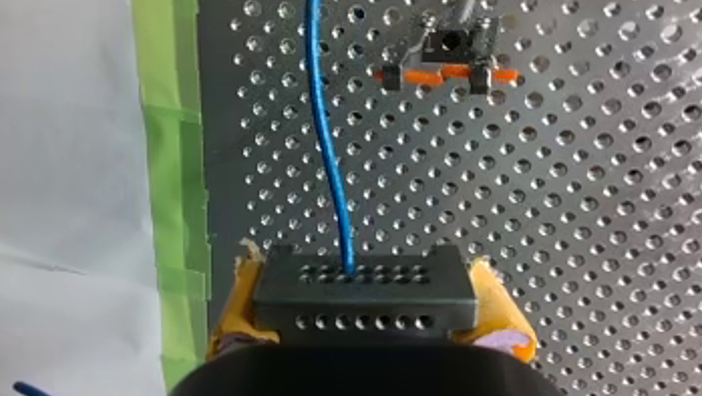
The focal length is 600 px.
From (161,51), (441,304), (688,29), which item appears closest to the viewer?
(441,304)

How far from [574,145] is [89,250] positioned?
35.6cm

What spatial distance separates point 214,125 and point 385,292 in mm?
297

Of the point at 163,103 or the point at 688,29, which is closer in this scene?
the point at 688,29

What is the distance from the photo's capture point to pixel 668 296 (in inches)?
14.64

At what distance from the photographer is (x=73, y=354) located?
52.9 cm

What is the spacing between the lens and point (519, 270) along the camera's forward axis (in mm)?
386

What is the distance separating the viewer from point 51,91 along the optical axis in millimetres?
406

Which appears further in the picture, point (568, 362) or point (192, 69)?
point (568, 362)

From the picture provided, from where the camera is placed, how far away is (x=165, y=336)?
487 millimetres

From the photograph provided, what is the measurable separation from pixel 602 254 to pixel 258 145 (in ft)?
0.727

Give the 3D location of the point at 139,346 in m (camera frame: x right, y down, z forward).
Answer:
(-0.174, 0.123, 0.501)

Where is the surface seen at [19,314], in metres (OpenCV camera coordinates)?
(-0.285, 0.100, 0.524)

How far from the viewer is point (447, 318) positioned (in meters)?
0.108

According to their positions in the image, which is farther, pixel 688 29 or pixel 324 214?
pixel 324 214

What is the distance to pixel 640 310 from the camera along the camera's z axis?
37.9cm

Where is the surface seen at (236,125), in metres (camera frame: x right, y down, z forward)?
(-0.072, -0.045, 0.380)

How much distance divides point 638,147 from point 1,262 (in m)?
0.483

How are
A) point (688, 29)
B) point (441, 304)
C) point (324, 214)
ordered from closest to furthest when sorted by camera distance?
point (441, 304), point (688, 29), point (324, 214)

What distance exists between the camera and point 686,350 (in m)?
0.390

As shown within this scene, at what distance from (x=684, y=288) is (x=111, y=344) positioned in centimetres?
43.1

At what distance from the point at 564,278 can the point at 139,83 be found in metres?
0.293

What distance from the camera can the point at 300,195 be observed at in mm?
394
